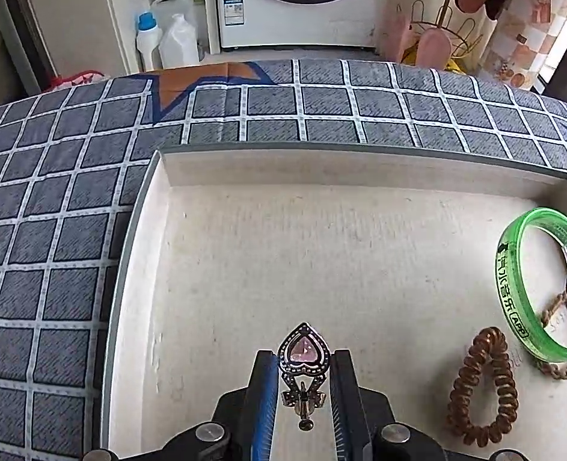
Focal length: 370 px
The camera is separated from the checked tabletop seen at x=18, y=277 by 20 centimetres.
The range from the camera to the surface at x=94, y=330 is 18 centimetres.
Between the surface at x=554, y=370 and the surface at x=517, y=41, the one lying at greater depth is the surface at x=517, y=41.
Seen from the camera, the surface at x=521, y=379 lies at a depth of 16 centimetres.
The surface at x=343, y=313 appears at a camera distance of 19 centimetres.
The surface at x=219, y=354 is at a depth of 18 centimetres.
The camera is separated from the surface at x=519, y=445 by 14 centimetres.
